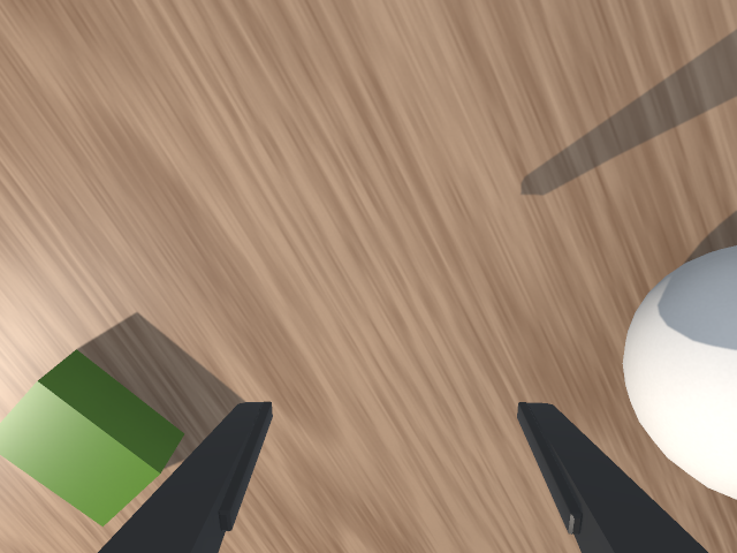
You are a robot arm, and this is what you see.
How far away from the fingertips is the block?
Answer: My estimate: 11.0 centimeters.
The point at x=197, y=398 closer than 5 centimeters to the fingertips? Answer yes or no.
Answer: no
what's the side-to-side gap from the fingers to the point at x=564, y=125
Answer: Just about 4.9 centimeters right.
distance from camera to the point at x=665, y=7?
Answer: 13.4 centimeters or so.
Could you tell me how far to the left or right the point at x=665, y=7 is from the fingers?
Answer: It comes to 7.1 centimeters right.
How far forward, along the gripper's axis, is the point at x=564, y=125 from the tips of the jaws?
Answer: The point at x=564, y=125 is 5.0 centimeters ahead.
What is the up/down distance the TCP must travel in the tool frame to align with the point at x=665, y=7?
Answer: 9.1 centimeters up in the tool frame.
